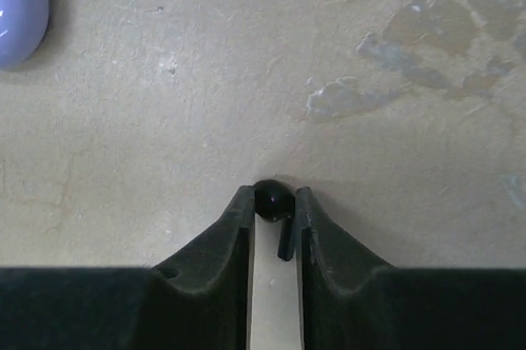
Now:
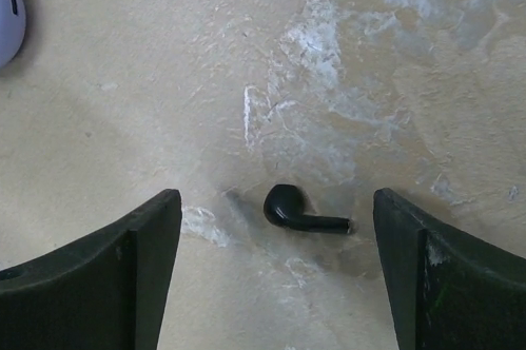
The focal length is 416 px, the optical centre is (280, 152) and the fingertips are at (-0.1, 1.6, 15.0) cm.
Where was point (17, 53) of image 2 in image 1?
[47, 26]
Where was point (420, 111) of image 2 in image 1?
out of view
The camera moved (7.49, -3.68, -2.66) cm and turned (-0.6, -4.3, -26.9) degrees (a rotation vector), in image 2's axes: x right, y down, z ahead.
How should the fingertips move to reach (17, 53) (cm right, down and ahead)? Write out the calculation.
Same point in image 1: (47, 26)
Lens distortion: small
With the camera's turn undone = (47, 26) rotated by (0.6, 4.3, 26.9) degrees = (164, -57)
Shift in x = 164 - 17 = 147 px
Pixels from centre = 164 - 280 = -116 px
Depth = (focal length * move right - pixels from centre * move ahead) / shift = (416 * 7.49 - (-116) * (-2.66)) / 147 = (3115.84 - 308.56) / 147 = 2807.28 / 147 = 19.1 cm
Right of the camera ≈ -12.3 cm
Down from the camera ≈ -4.6 cm
Offset = (right, down, depth) - fingertips = (-12.3, -4.6, 19.1) - (-0.1, 1.6, 15.0) = (-12.2, -6.2, 4.1) cm
Would the fingertips close on that exact spot? no
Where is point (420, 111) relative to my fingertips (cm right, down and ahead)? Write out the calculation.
Same point in image 1: out of view, so can't triangulate
Depth ≈ 14.8 cm
Right of the camera = (x - centre x) * depth / focal length = (420 - 280) * 14.8 / 416 = 5.0 cm
Down from the camera = (y - centre y) * depth / focal length = (111 - 152) * 14.8 / 416 = -1.5 cm
Offset = (right, down, depth) - fingertips = (5.0, -1.5, 14.8) - (-0.1, 1.6, 15.0) = (5.1, -3.1, -0.2) cm
Would the fingertips close on that exact spot? no
